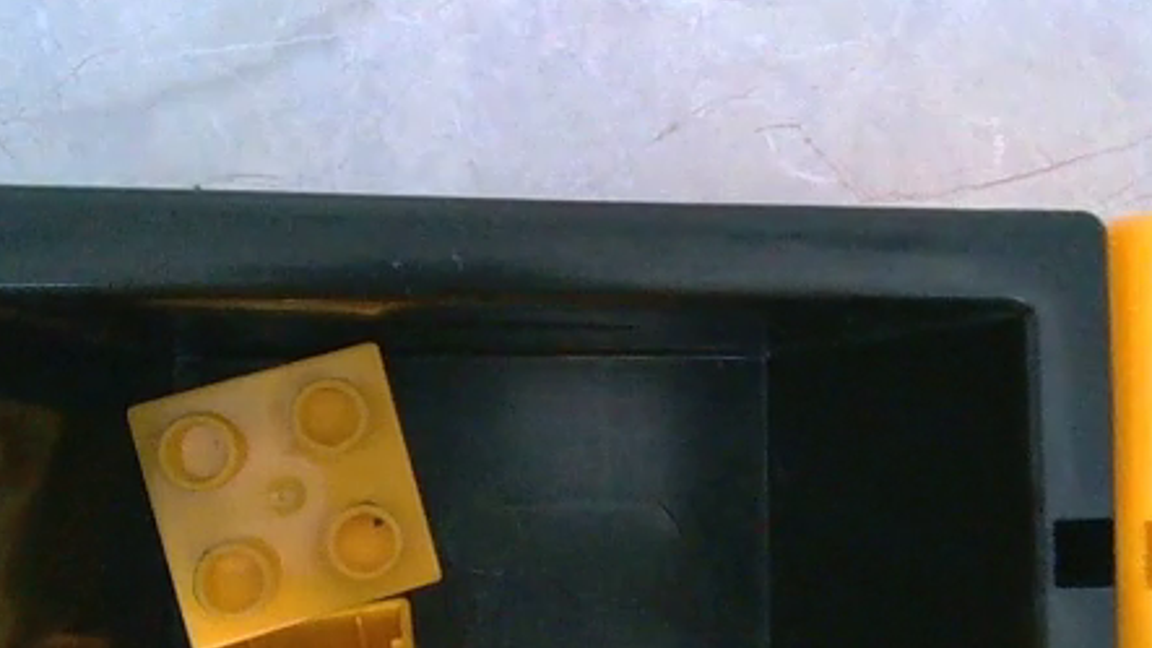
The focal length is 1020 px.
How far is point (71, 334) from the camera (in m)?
0.11
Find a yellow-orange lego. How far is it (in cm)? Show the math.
Location: (282, 495)
Edges: (159, 532), (409, 462)
Size in the image = sqrt((409 - 159)**2 + (532 - 462)**2) = 260 px
True size ~ 3.1 cm
Distance = focal length * true size / size in the image = 1020 * 3.1 / 260 = 12.2 cm
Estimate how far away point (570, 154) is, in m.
0.17
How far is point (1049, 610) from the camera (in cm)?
10.2
